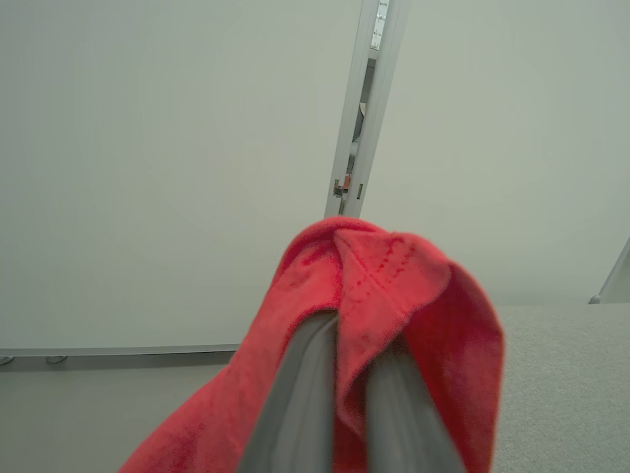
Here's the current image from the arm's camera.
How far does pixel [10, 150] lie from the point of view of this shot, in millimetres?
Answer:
Roughly 542 mm.
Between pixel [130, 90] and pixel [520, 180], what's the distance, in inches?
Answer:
Roughly 34.2 in.
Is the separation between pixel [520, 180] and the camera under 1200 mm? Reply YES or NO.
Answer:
YES.
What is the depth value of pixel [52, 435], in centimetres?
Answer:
Roughly 58.9 cm.
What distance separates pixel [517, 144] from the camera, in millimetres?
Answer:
Roughly 737 mm.
